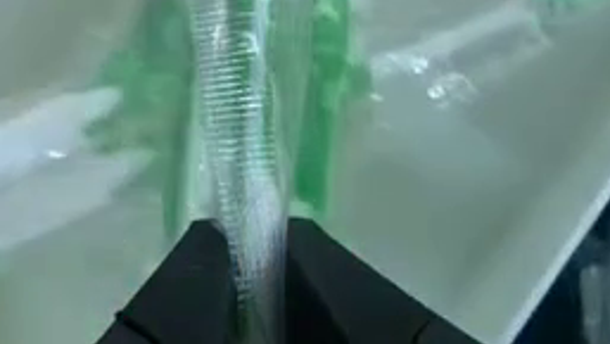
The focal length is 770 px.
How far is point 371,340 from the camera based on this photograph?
0.073m

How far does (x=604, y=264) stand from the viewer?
17.7cm

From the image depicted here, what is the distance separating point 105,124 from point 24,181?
22 millimetres

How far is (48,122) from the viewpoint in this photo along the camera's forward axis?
0.532ft

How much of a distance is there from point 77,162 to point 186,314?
3.77 inches

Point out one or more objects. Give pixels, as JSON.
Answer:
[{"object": "wrapped green toothbrush", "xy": [248, 17]}]

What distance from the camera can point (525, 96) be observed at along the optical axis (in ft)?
0.493

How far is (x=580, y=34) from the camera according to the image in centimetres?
15.5

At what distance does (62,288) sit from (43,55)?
0.202 ft

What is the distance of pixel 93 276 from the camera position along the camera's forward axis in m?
0.190

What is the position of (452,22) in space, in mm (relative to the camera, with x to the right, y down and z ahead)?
(28, -30, 157)

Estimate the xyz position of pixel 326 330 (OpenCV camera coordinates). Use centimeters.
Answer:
(0.2, 1.6, 7.8)

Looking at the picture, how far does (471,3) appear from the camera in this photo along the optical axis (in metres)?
0.161

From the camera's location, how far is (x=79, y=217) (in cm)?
16.7
